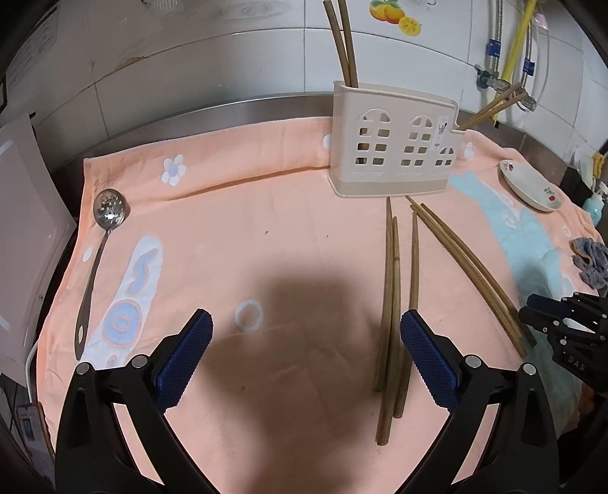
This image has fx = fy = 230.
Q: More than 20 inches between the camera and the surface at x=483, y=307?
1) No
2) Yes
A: 1)
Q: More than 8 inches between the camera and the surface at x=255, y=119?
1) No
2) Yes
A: 2)
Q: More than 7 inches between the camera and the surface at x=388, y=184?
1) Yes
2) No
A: 1)
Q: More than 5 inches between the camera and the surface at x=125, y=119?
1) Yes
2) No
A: 1)
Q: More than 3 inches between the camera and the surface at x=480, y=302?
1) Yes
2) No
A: 1)
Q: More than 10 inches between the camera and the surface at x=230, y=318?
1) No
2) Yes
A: 1)
